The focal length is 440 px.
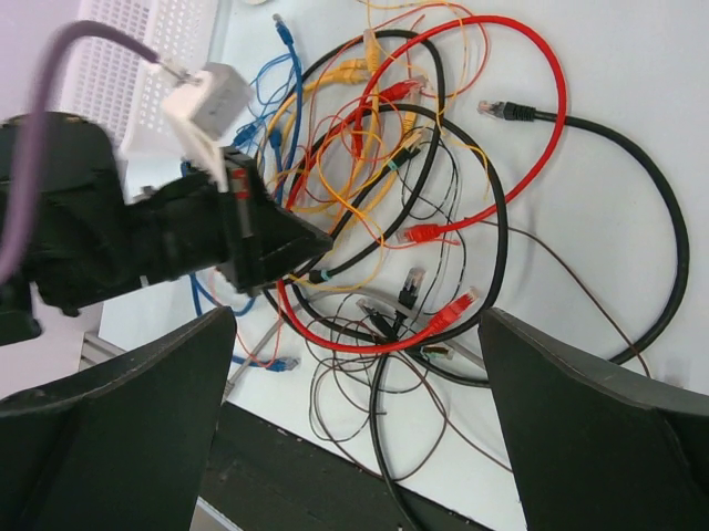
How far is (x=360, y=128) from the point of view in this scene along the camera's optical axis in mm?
412

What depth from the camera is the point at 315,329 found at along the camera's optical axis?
43.2 cm

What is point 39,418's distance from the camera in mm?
60

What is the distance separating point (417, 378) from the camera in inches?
14.19

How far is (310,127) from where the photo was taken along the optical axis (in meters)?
0.471

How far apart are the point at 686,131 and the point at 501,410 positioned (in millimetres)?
249

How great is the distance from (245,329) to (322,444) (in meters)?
0.163

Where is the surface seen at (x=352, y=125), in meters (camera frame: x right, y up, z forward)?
(-0.006, 0.139, 0.420)

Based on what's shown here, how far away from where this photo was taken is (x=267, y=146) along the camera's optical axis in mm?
512

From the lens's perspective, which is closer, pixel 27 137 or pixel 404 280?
pixel 27 137

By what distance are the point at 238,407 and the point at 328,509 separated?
15.8 cm

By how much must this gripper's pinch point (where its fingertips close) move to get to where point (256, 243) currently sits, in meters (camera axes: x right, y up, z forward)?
(-0.071, 0.034, 0.156)

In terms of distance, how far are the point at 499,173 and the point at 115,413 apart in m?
0.319

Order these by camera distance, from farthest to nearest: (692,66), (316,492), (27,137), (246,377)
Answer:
(246,377), (316,492), (692,66), (27,137)

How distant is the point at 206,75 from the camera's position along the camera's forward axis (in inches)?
10.11

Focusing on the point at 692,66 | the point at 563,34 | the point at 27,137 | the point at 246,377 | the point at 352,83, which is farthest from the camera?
the point at 246,377

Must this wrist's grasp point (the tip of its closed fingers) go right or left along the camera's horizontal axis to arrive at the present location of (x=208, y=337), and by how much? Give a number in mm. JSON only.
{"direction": "left", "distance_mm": 42}

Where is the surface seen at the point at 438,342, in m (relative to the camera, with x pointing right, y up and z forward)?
(0.061, -0.058, 0.337)

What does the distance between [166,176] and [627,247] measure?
611 millimetres

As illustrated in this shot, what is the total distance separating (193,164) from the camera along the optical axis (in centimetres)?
30.7

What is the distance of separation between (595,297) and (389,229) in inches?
6.70

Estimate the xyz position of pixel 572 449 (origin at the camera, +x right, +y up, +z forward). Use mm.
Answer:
(43, -36, 86)

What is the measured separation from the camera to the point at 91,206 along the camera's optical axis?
0.216 metres

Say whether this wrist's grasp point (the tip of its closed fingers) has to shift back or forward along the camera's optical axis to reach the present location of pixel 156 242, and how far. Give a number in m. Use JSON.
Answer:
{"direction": "forward", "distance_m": 0.121}

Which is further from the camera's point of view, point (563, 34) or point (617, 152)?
point (563, 34)

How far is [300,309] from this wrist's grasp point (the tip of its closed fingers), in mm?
303

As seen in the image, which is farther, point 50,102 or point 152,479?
point 50,102
